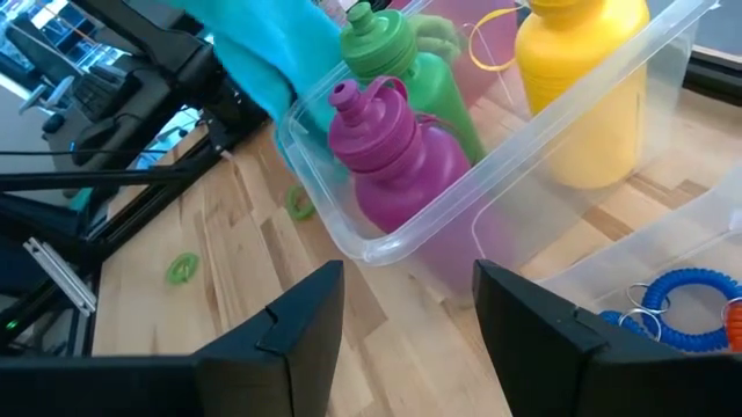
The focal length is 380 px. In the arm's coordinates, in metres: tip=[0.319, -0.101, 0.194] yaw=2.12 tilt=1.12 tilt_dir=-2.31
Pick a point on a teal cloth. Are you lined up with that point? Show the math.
Teal cloth: pixel (276, 35)
Spot straight below the gripper: (548, 406)
Error right in the picture ≈ -0.100 m
Error up in the picture ≈ 0.236 m
Picture right, in the arm's axes = (cos(yaw), sin(yaw)) = (cos(2.12), sin(2.12)) = (-0.522, 0.853)
Picture up, in the arm's axes = (-sin(yaw), cos(yaw)) = (-0.853, -0.522)
Move = error right * picture right + error up * picture up = -0.100 * (-0.522, 0.853) + 0.236 * (-0.853, -0.522) = (-0.149, -0.208) m
Goal = tip + move = (0.319, -0.101) + (-0.149, -0.208) = (0.170, -0.309) m
Length of the move = sqrt((-0.149)^2 + (-0.208)^2) = 0.256 m
Lined up (within 0.02 m)? 0.256 >= 0.02, so no
